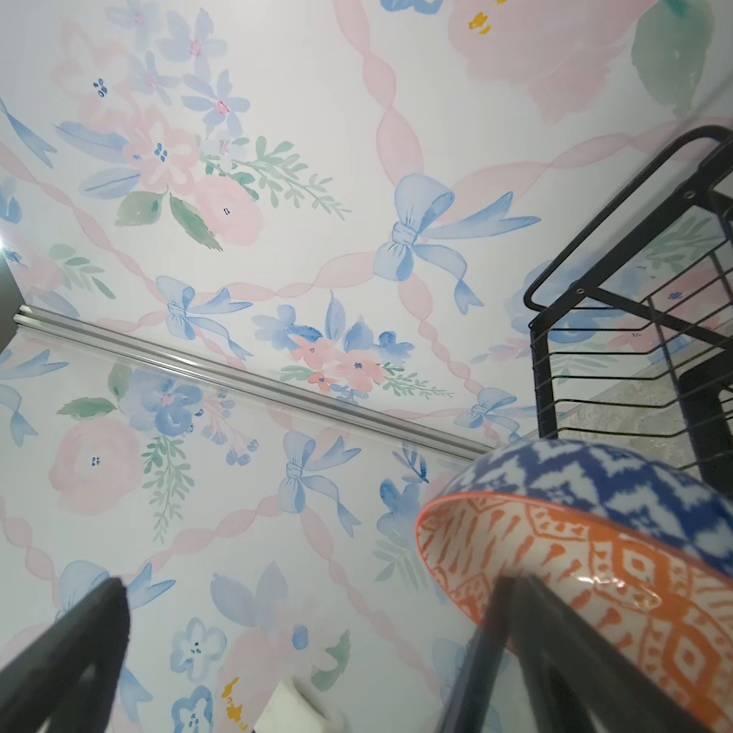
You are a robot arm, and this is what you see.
Would the hand remain short of the blue-and-white floral glazed bowl seen at [597, 479] following a 0.9 cm forward move along its axis?
Options: Yes | No

Yes

Verify: TCP axis passes within 3.3 cm of the blue-and-white floral glazed bowl seen at [597, 479].
Options: No | Yes

No

how much do i slide the jaws over and up or down so they're lined up on the red-orange patterned bowl seen at [719, 650]
Options: 12.7 cm to the left, 4.4 cm down | 12.7 cm to the right, 4.4 cm down | 12.7 cm to the right, 4.4 cm up | 12.7 cm to the left, 4.4 cm up

12.7 cm to the right, 4.4 cm down

Tell me the along-axis distance from the gripper's tips to the red-orange patterned bowl seen at [719, 650]. [centimetres]

1.4 cm

